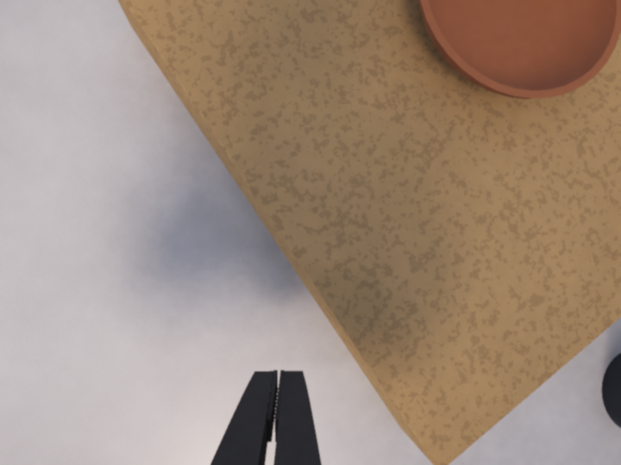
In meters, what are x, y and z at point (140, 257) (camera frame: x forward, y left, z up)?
(0.174, 0.078, -0.012)

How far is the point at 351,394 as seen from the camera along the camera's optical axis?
7.25 inches

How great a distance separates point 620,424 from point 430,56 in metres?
0.211

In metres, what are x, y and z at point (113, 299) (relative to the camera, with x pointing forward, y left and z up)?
(0.171, 0.088, -0.030)

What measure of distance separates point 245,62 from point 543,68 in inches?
4.81

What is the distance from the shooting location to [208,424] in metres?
0.173

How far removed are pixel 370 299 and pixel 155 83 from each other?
14.1cm

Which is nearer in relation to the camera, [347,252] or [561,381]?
[347,252]

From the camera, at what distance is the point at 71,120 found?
0.174 meters

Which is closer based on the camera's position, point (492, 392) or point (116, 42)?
point (492, 392)

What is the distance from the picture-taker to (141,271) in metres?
0.174

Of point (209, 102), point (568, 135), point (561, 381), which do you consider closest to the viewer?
point (209, 102)

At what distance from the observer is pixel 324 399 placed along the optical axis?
182 millimetres

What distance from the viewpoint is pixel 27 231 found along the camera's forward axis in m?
0.168

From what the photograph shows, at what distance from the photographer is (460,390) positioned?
15.0cm

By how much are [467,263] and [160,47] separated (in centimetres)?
14.4

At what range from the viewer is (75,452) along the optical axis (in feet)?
0.540
